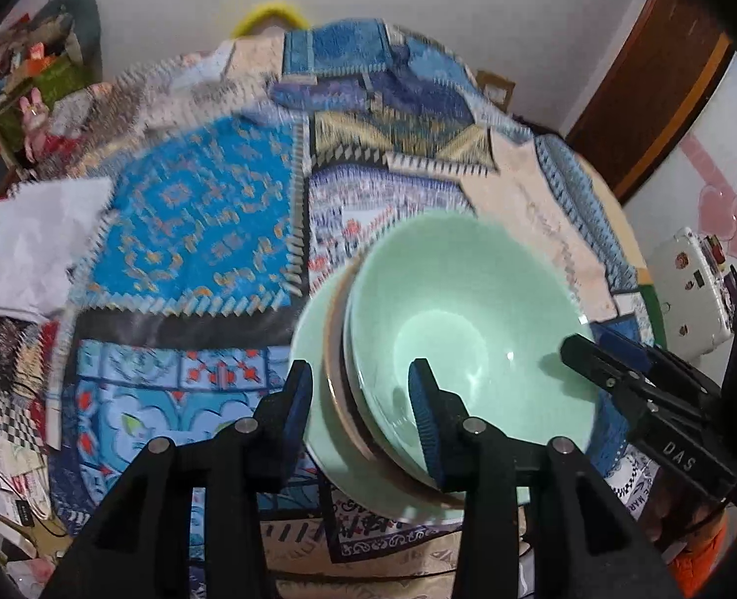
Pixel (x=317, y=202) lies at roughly 261 millimeters from the camera.
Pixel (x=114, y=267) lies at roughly 187 millimeters from the camera.
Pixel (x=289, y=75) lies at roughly 518 millimeters from the camera.
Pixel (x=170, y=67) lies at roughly 525 millimeters from the camera.
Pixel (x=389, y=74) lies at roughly 498 millimeters from the camera.
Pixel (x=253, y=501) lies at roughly 55 millimeters from the camera.
